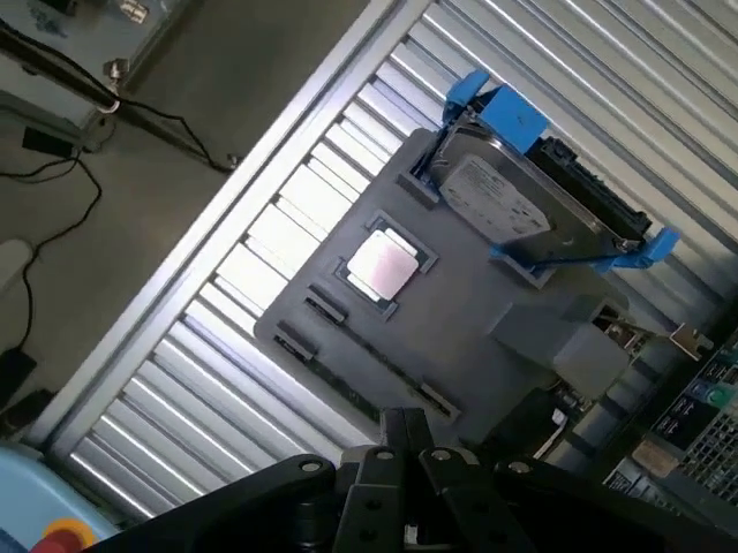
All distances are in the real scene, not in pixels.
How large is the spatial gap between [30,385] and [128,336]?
1.147m

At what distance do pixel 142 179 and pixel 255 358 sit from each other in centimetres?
104.5

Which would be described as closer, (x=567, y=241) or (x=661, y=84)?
(x=567, y=241)

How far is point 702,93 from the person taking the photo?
0.357 metres

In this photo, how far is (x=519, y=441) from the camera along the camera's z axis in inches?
11.37

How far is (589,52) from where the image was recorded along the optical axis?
0.355 m

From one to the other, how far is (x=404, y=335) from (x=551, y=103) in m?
0.218

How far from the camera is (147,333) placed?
1.176 ft

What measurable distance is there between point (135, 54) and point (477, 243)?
107.7 centimetres

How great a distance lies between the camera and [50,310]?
3.995ft

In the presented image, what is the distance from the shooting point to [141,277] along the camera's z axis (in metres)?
1.207

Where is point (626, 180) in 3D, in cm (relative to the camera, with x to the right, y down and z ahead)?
(20.5, -8.1, 35.7)

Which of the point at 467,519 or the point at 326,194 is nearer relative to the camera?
the point at 467,519

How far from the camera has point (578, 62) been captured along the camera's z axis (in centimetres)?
35.5

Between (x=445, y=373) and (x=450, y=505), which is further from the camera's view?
(x=445, y=373)

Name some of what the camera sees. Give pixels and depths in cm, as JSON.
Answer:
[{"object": "ram", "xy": [366, 389], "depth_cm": 35.1}, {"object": "grey holder", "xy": [462, 310], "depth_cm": 34.9}, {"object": "silver processor", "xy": [383, 266], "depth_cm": 33.4}]

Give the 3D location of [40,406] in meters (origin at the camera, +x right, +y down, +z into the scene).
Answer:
(-0.888, 0.338, 1.217)

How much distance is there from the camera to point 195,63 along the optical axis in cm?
116.8
